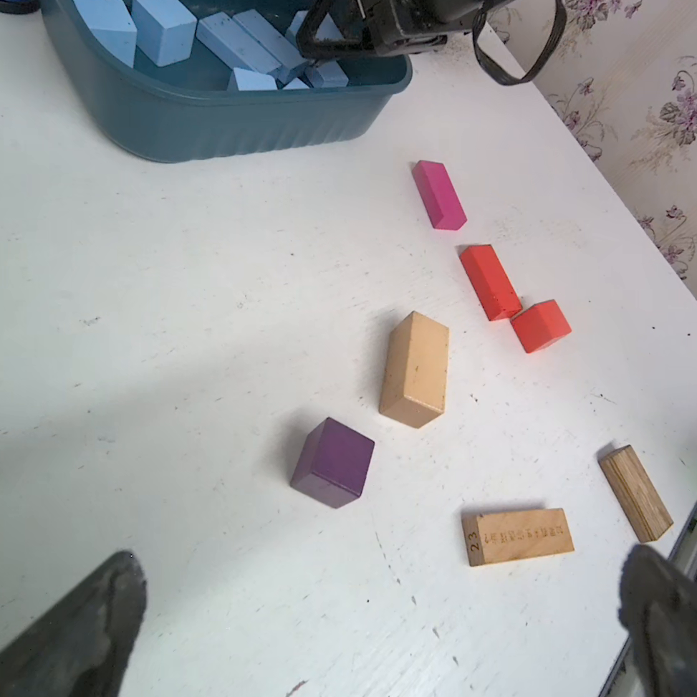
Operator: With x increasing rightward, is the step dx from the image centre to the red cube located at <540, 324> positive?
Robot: yes
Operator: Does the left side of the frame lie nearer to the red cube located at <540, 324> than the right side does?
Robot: no
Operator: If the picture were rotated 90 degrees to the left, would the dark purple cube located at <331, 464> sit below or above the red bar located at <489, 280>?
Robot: below
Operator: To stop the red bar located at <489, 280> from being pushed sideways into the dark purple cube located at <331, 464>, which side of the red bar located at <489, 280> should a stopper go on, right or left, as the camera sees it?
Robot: left
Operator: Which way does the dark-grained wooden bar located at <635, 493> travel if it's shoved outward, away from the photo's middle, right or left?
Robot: right
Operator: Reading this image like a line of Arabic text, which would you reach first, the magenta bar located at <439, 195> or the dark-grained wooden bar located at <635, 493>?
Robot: the dark-grained wooden bar
